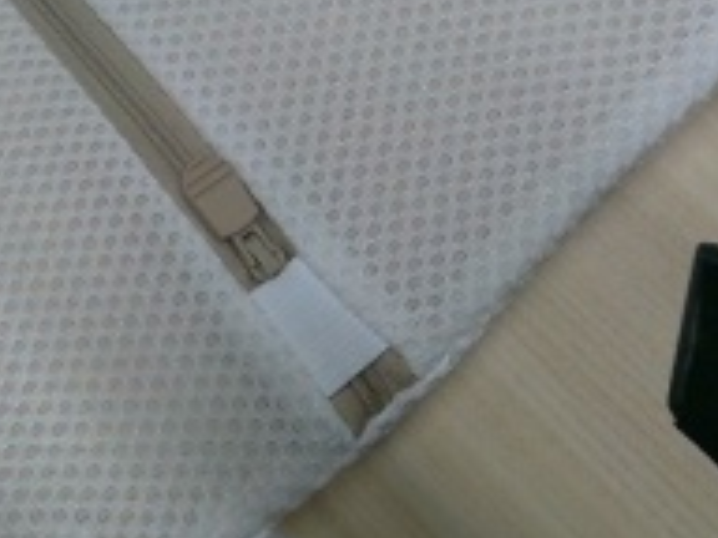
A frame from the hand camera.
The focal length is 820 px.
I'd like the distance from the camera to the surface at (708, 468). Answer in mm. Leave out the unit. 160
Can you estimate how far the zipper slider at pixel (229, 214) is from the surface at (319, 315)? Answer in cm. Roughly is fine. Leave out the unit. 3
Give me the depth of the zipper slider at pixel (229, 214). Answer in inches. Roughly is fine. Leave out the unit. 6
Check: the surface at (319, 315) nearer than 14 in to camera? Yep
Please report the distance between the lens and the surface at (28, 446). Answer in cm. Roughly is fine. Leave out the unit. 15
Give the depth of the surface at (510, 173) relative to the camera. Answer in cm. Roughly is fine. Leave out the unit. 17
